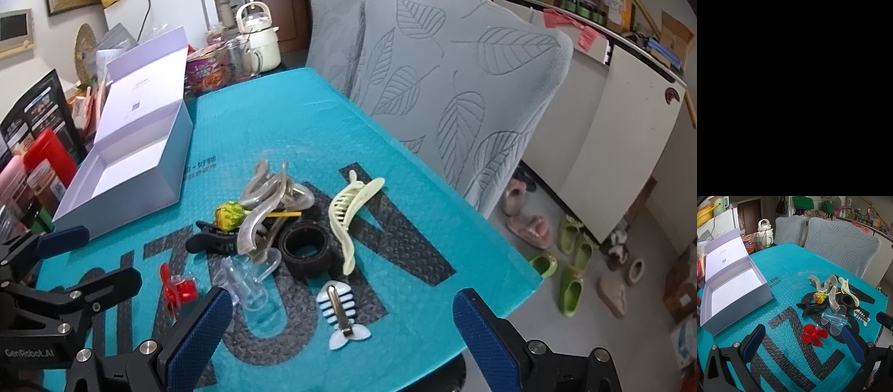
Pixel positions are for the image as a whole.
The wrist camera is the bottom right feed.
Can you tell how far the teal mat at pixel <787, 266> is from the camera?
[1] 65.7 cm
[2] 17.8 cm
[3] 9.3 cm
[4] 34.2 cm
4
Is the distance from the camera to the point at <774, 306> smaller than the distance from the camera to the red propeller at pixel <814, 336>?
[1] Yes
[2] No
2
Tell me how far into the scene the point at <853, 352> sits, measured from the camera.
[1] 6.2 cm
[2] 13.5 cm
1
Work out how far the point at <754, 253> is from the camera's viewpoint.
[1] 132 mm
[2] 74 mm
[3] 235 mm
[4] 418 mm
4
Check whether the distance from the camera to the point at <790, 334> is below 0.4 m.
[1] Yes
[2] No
1
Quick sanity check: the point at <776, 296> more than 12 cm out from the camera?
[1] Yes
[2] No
1
